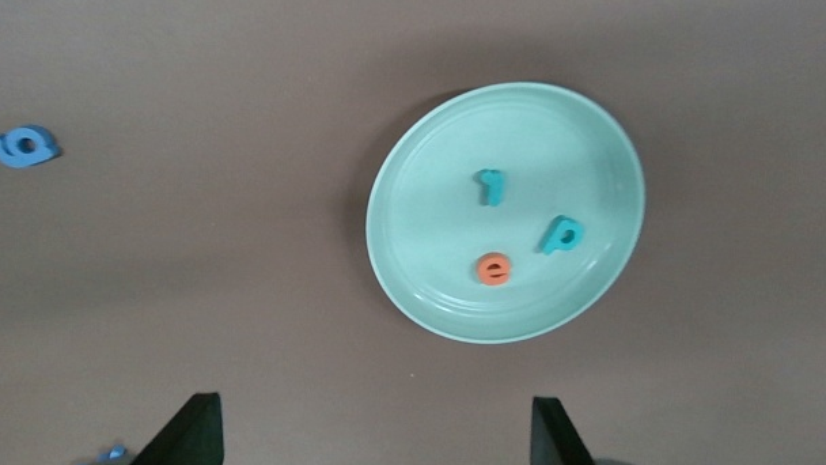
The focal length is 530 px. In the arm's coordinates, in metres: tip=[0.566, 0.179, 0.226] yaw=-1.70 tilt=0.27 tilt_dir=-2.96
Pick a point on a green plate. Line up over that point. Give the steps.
Green plate: at (427, 180)
Where the gripper would land: (370, 198)
Offset right in the picture ≈ 0.040 m
Offset up in the picture ≈ 0.004 m
Picture right, in the arm's axes = (cos(yaw), sin(yaw)) = (cos(-1.70), sin(-1.70)) = (-0.129, -0.992)
Picture up, in the arm's axes = (-sin(yaw), cos(yaw)) = (0.992, -0.129)
Move = offset right * picture right + offset up * picture up = 0.040 * (-0.129, -0.992) + 0.004 * (0.992, -0.129) = (-0.001, -0.040) m
New position = tip + move = (0.566, 0.179) + (-0.001, -0.040) = (0.565, 0.139) m
Length of the move = sqrt((-0.001)^2 + (-0.040)^2) = 0.040 m
Lined up before the move (within 0.02 m)? 0.040 >= 0.02, so no
